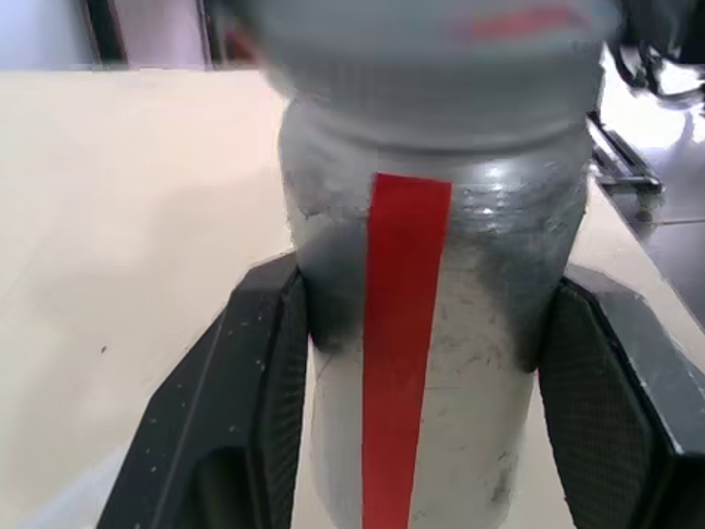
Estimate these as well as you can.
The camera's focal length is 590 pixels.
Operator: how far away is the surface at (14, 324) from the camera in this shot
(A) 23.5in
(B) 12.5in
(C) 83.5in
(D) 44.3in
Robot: (B)
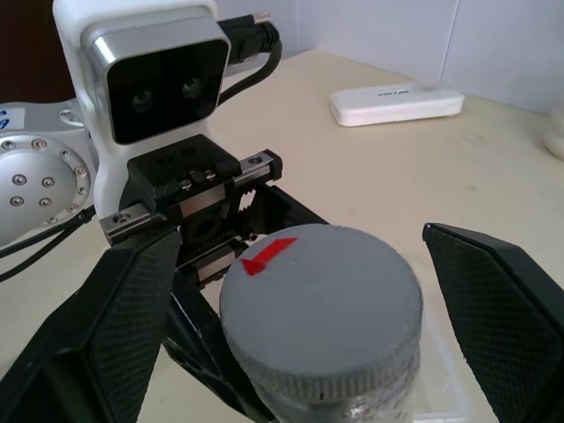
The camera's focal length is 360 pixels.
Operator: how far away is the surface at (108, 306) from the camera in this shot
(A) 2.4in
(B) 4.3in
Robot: (A)
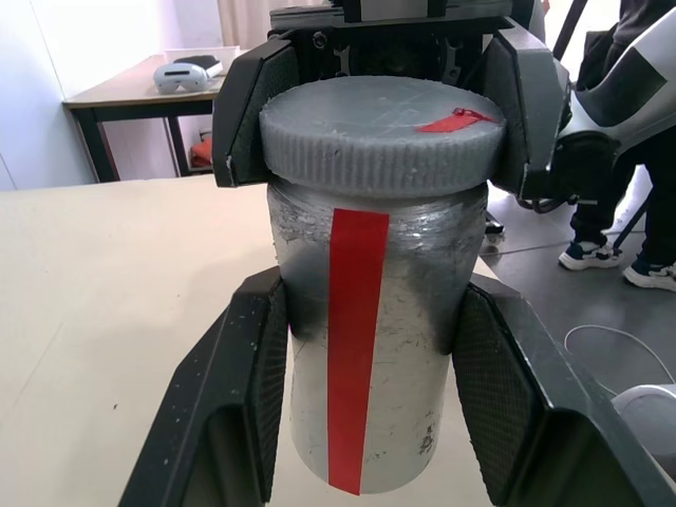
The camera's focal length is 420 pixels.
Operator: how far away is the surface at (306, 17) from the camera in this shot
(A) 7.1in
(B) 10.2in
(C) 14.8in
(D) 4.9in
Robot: (D)
